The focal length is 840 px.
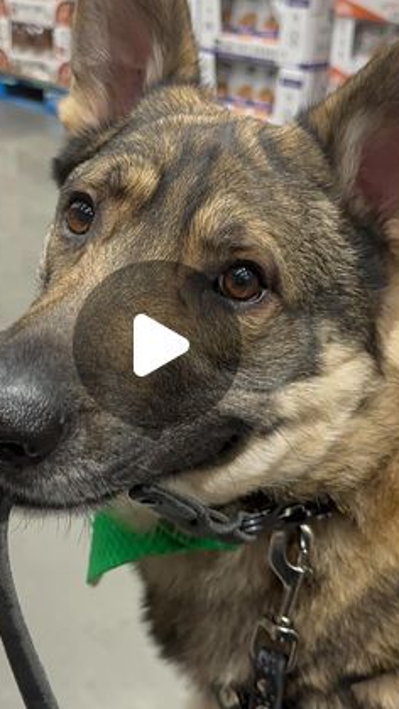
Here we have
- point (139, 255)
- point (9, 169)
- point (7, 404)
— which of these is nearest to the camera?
point (7, 404)

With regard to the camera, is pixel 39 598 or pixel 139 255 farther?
pixel 39 598

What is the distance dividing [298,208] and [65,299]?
11.3 inches

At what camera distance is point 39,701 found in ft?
2.91

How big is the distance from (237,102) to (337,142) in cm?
356

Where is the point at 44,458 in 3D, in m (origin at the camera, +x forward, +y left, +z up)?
(0.76, 0.14, -0.09)

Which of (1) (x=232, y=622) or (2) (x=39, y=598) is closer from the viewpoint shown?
(1) (x=232, y=622)

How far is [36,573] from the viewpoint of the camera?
6.06ft

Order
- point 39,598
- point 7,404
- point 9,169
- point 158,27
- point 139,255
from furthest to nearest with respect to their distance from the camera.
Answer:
point 9,169, point 39,598, point 158,27, point 139,255, point 7,404

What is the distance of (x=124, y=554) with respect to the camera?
1025 mm

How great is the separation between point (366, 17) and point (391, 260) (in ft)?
10.0

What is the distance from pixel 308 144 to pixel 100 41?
37 cm

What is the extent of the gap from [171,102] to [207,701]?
79cm

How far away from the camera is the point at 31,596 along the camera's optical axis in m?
1.79

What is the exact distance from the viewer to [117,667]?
1.65 meters

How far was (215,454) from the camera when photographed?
2.96ft

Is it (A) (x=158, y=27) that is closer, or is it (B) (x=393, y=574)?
(B) (x=393, y=574)

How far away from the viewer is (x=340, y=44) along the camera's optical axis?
380 cm

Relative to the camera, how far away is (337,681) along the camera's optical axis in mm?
965

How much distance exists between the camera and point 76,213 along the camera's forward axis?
39.7 inches

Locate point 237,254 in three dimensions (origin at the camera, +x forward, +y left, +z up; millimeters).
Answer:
(897, -40, 107)

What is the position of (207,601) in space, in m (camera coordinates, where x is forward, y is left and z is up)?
(1.04, -0.01, -0.30)

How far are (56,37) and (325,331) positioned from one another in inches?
183
